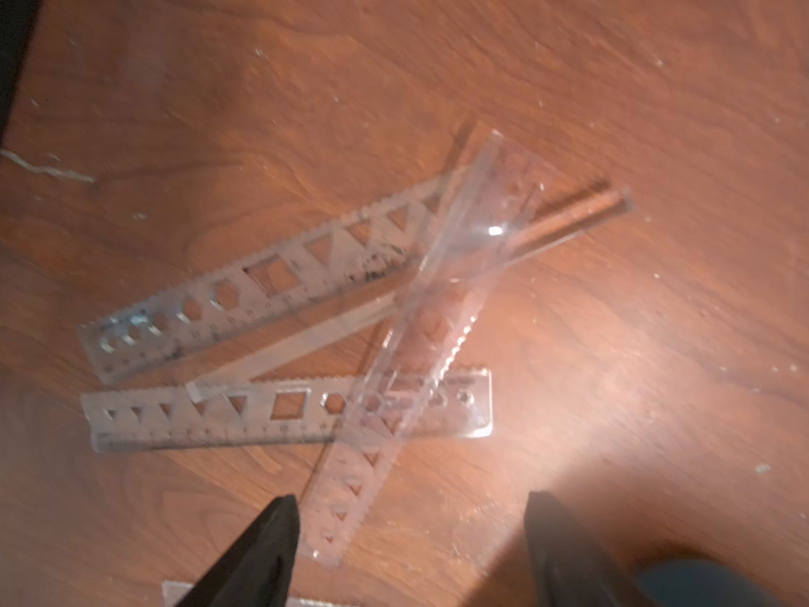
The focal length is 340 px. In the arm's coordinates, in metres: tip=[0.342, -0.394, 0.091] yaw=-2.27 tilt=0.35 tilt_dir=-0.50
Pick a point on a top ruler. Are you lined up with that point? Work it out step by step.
Top ruler: at (363, 245)
Going straight down, the gripper lands at: (427, 396)
Gap right in the picture ≈ -0.031 m
Gap up in the picture ≈ 0.069 m
Picture right, in the arm's axes = (cos(yaw), sin(yaw)) = (cos(-2.27), sin(-2.27)) = (-0.644, -0.765)
Picture up, in the arm's axes = (-sin(yaw), cos(yaw)) = (0.765, -0.644)
Move = gap right * picture right + gap up * picture up = -0.031 * (-0.644, -0.765) + 0.069 * (0.765, -0.644) = (0.073, -0.021) m
Goal = tip + move = (0.342, -0.394) + (0.073, -0.021) = (0.415, -0.415) m
Distance to move = sqrt(0.073^2 + (-0.021)^2) = 0.076 m
Lined up (within 0.02 m)? 0.076 >= 0.02, so no
